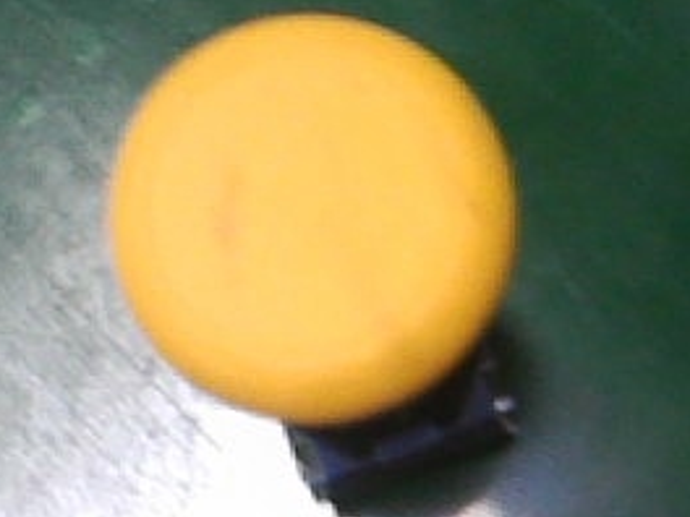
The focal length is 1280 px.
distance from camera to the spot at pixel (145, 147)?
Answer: approximately 9.5 cm
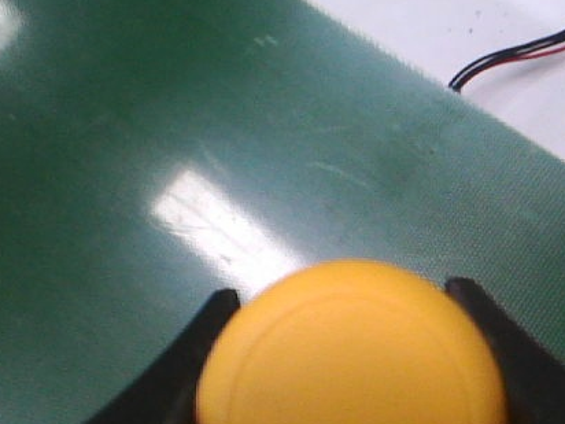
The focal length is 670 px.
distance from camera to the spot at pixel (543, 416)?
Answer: approximately 7.4 cm
